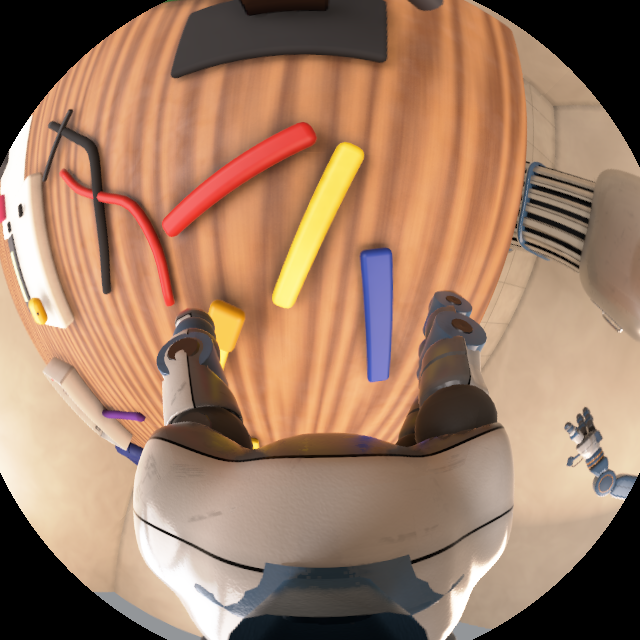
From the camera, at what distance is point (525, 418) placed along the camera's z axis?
0.88m

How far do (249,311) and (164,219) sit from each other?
14.8 centimetres

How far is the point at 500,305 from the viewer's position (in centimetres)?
111.1

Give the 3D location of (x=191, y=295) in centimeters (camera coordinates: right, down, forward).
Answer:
(-16.2, -3.1, 23.4)

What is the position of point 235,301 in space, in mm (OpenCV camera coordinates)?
(-101, -22, 241)

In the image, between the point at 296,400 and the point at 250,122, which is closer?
the point at 250,122

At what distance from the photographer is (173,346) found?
7.3 centimetres

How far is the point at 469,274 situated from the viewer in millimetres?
220

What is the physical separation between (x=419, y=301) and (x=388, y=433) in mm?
360

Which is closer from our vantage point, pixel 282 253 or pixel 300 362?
pixel 282 253

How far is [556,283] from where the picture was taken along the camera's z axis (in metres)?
0.73

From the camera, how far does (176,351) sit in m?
0.07

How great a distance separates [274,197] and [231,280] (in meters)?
0.10

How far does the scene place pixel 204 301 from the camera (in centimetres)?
24.0

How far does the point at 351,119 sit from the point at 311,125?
37 mm

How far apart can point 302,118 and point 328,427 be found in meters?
0.50

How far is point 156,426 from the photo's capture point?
0.49m

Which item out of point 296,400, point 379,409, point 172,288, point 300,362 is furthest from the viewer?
point 379,409

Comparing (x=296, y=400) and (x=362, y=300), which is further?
(x=296, y=400)

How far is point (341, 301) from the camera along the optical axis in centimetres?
24.3

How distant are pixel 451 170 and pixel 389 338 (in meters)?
0.21

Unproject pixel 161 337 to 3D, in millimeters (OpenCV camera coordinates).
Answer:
(-251, 28, 273)

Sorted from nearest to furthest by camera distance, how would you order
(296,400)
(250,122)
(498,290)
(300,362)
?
1. (250,122)
2. (300,362)
3. (296,400)
4. (498,290)
